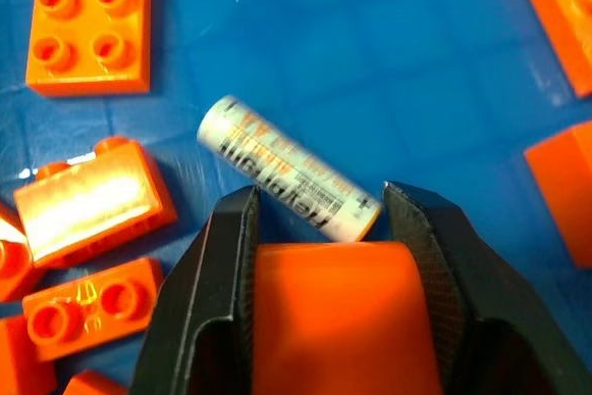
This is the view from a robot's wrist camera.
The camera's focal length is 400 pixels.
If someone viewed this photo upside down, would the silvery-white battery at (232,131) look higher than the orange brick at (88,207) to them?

No

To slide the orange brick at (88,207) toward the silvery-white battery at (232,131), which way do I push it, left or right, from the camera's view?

Right

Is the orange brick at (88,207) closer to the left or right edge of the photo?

Left

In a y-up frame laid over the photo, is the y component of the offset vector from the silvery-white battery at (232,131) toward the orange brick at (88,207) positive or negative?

Negative

